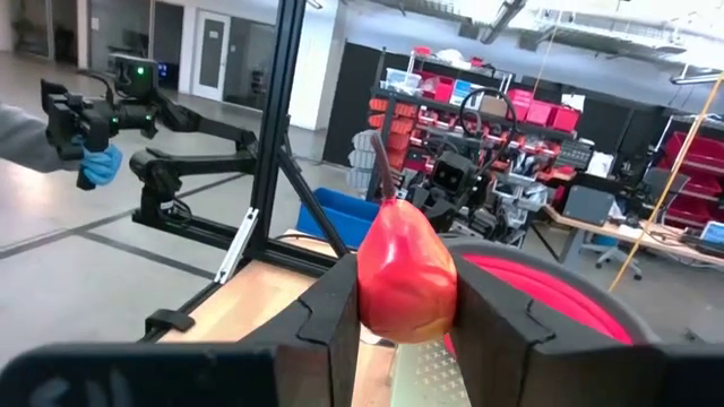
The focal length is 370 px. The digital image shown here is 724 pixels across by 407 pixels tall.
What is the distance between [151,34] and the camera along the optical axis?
5.025 meters

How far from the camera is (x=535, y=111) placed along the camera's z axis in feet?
6.681

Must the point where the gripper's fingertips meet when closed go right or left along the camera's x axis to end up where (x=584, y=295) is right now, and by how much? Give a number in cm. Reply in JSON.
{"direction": "right", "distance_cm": 22.9}

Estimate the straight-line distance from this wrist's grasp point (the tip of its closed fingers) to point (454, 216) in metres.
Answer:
0.429

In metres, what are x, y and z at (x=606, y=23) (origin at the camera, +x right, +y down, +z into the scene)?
(2.654, -1.986, 3.932)

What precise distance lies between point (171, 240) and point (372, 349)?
222.5 centimetres

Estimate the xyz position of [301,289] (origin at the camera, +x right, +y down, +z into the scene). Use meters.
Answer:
(-0.114, 0.156, 0.672)

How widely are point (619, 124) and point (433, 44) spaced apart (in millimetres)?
2458

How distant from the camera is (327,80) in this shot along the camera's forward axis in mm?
5155

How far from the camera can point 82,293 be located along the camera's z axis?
5.691 ft

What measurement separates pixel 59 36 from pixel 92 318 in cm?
509.6

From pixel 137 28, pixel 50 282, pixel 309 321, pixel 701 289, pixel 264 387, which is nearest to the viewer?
pixel 264 387

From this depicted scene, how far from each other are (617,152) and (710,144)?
0.851 m

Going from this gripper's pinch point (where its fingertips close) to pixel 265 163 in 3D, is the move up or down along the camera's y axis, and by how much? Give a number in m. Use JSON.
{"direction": "up", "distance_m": 0.095}

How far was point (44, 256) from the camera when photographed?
6.353 feet

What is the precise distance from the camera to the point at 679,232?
2.317m

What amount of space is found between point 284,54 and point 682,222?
480.4cm

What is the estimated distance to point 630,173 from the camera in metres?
4.241

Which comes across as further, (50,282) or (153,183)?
(50,282)

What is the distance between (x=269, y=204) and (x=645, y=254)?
495.4 cm

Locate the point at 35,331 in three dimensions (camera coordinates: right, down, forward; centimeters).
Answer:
(-133.5, 51.6, 146.8)

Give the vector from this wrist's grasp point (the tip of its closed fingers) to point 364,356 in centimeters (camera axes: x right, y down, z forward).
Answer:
(-0.9, 20.7, 43.3)

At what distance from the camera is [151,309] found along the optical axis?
1.742m

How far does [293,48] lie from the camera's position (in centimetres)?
61.7

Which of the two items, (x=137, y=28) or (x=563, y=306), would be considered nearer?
(x=563, y=306)

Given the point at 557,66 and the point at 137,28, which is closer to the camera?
the point at 557,66

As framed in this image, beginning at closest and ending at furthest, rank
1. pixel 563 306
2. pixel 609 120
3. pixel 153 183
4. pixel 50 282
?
1. pixel 563 306
2. pixel 153 183
3. pixel 50 282
4. pixel 609 120
